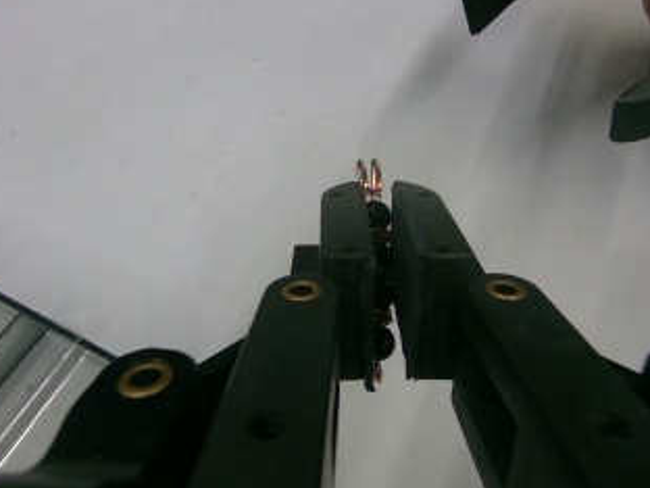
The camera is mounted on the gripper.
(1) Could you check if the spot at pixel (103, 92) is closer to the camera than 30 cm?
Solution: yes
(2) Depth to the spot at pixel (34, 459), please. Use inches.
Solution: I'd estimate 6.0 in.
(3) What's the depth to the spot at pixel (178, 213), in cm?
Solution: Approximately 20.3 cm.
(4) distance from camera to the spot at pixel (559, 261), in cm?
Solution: Close to 18.6 cm.
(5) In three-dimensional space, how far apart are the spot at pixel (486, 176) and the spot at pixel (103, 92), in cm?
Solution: 20.2 cm
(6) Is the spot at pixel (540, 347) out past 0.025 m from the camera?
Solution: yes
